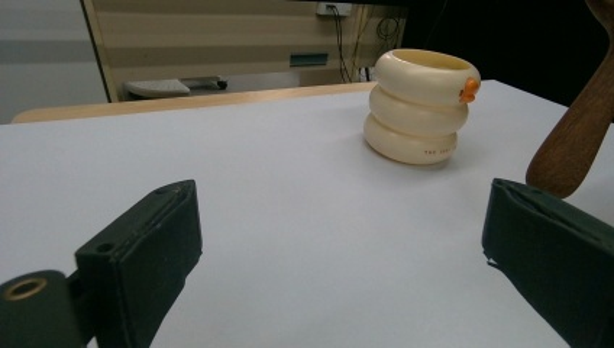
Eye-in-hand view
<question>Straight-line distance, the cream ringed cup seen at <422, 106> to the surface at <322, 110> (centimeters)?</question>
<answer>about 16.4 cm</answer>
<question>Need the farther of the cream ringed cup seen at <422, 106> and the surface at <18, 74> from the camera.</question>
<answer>the surface at <18, 74></answer>
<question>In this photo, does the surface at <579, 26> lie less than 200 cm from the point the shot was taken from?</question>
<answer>yep</answer>
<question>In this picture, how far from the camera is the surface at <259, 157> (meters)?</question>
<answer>about 0.318 m</answer>
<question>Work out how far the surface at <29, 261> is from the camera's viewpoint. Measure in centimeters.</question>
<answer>about 19.2 cm</answer>
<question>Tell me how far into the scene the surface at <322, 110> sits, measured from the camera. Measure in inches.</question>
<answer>about 17.0 in</answer>
